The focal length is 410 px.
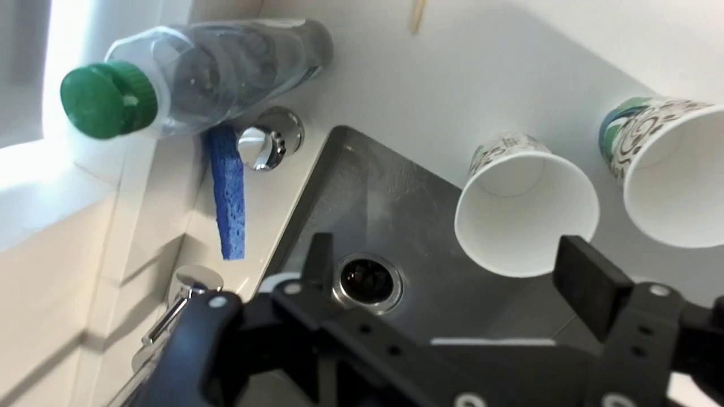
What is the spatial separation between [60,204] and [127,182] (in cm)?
4.7

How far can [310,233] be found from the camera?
65.5 centimetres

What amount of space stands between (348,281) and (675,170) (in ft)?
1.560

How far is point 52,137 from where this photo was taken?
1.074 ft

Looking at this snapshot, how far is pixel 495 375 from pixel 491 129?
1.000 feet

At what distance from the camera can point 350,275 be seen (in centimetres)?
67.7

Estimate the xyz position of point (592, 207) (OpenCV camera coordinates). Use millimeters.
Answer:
(142, 1, 259)

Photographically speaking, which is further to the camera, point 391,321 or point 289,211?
point 391,321

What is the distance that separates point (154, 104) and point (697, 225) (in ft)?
1.058

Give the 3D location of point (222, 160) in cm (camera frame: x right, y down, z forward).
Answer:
(-12.2, -3.8, 35.4)

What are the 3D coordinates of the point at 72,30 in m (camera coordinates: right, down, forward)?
(-0.203, -0.122, 0.288)

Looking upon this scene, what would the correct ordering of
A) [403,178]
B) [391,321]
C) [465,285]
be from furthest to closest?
[391,321]
[465,285]
[403,178]

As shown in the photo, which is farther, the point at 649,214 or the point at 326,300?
the point at 649,214

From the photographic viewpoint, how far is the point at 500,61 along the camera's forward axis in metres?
0.337

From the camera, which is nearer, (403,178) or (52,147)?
(52,147)

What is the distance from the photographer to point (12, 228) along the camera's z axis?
27.6 centimetres

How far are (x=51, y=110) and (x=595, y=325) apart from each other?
37.5 cm

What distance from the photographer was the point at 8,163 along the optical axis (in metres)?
0.314

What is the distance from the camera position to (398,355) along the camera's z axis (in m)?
0.083

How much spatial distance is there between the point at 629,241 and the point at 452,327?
35.9 cm

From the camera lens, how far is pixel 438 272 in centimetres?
63.9

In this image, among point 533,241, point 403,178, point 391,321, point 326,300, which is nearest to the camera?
point 326,300

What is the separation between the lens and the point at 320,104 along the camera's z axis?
0.384 metres
